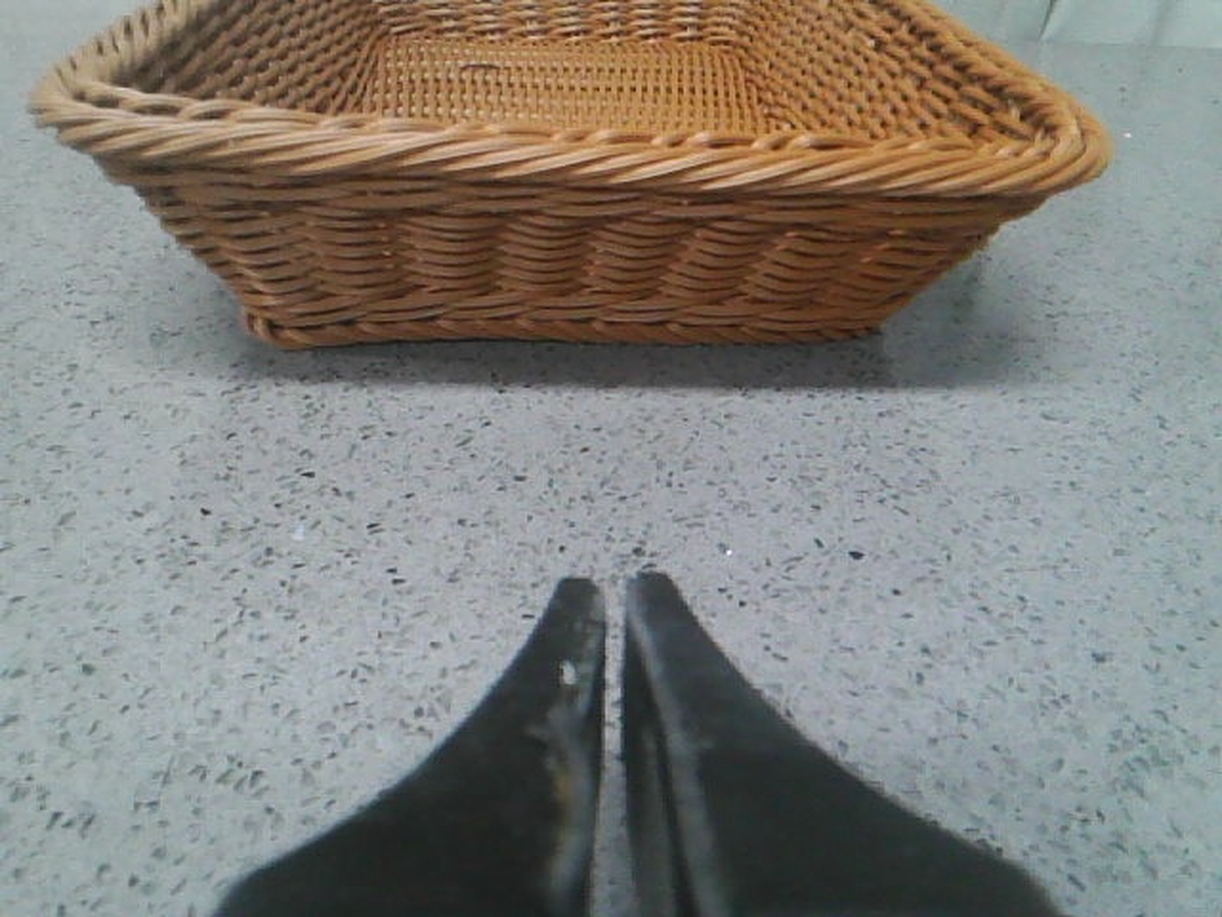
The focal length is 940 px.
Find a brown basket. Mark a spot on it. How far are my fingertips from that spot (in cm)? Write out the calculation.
Where the fingertips would meet: at (608, 688), depth ≈ 11.6 cm
Brown basket: at (575, 213), depth ≈ 20.2 cm
Forward = object depth − fingertip depth = 20.2 − 11.6 = 8.6 cm
Right of the fingertips ≈ -0.7 cm
Down from the fingertips ≈ -7.7 cm
Straight-line distance = √(forward² + right² + down²) = √(8.6² + (-0.7)² + (-7.7)²) = 11.6 cm
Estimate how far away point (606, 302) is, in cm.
23.4
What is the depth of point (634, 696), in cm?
9.6
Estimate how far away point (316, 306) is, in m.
0.23
